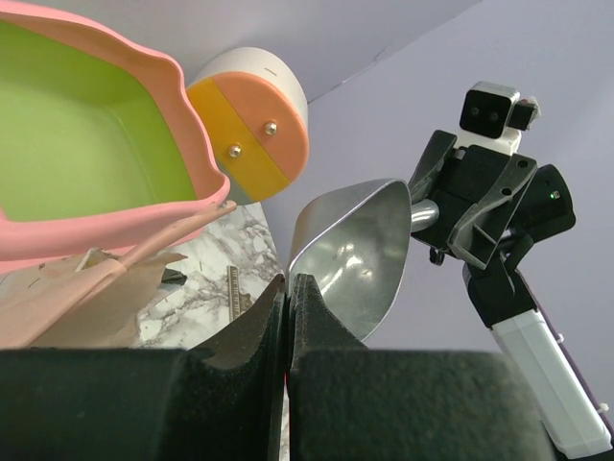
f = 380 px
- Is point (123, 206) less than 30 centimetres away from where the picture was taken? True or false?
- false
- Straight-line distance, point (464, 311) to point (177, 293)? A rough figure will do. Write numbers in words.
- fifty-seven centimetres
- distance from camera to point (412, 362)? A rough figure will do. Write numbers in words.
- three centimetres
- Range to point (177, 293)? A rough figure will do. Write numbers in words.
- fifty-seven centimetres
